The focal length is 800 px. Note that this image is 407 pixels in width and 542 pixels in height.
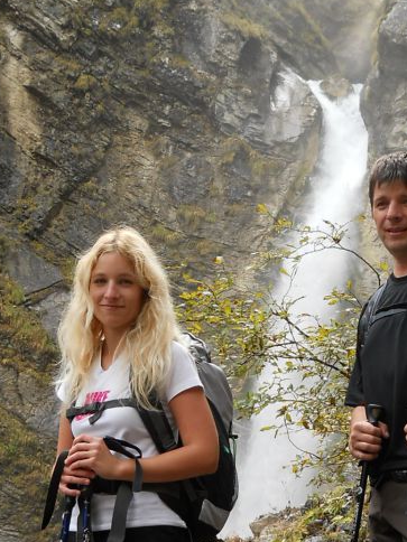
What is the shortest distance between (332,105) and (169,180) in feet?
24.2

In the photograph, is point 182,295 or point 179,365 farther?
point 182,295

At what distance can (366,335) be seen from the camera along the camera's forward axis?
2.64m

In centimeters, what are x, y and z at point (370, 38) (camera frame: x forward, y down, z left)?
(2906, -831, -600)

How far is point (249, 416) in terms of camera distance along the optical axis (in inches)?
258

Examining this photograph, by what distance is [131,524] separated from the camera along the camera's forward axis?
2397 millimetres

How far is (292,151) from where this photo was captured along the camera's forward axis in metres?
23.1

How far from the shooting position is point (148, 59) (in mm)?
21952

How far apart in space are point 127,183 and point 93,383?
18161 mm

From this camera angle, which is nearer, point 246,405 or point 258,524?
point 246,405

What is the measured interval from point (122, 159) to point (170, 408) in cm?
1868

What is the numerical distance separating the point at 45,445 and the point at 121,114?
8.91 meters

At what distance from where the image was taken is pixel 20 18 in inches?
801

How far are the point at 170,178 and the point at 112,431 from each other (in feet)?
61.9

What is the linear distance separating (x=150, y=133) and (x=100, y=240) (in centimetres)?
1897

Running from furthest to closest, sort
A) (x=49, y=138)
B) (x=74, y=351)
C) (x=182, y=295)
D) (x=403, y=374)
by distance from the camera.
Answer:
1. (x=49, y=138)
2. (x=182, y=295)
3. (x=74, y=351)
4. (x=403, y=374)

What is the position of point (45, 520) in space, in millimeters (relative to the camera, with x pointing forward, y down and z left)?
(2841, 880, 555)

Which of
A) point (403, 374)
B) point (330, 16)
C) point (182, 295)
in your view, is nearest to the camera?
point (403, 374)

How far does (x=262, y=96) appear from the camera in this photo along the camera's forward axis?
23.6 metres

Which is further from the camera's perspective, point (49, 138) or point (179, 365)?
point (49, 138)

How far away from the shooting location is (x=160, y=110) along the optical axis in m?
21.8

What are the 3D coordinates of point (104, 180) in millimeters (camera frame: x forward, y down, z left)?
(20448, -2210, 2412)

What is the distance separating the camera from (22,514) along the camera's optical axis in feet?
53.1
